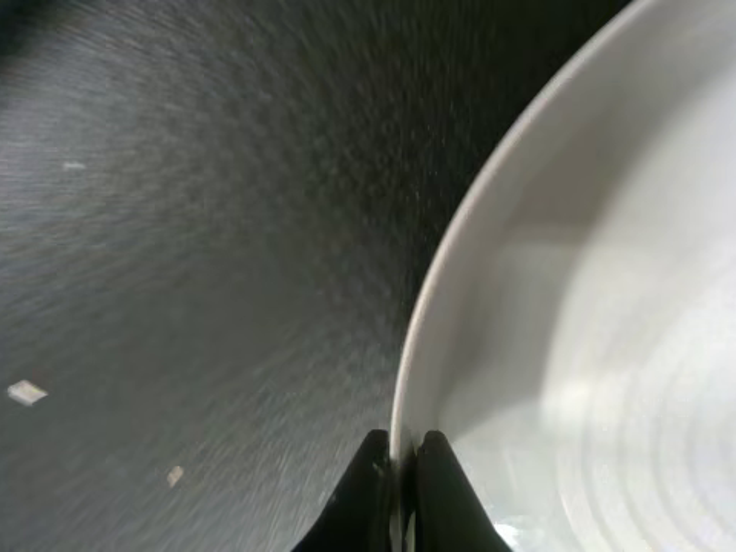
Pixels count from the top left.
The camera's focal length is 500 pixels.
distance camera the spot at (690, 457)
=> Approx. 10.5 cm
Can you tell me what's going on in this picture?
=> A dark two-fingered gripper straddles the rim of a pale, round dish on a black textured surface with a few small light specks on it.
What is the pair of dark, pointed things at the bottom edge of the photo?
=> The gripper's fingers
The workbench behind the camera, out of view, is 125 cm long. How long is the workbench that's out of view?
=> 125 cm
How far does the camera sit from the spot at (301, 333)?
=> Approx. 12.0 cm
How far is the pale round plate at (676, 308) from me, looking through this camera?
=> Approx. 10.1 cm
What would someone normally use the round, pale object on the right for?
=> It is normally used for holding or serving food.
What's the depth to the spot at (78, 198)?
=> Approx. 12.1 cm
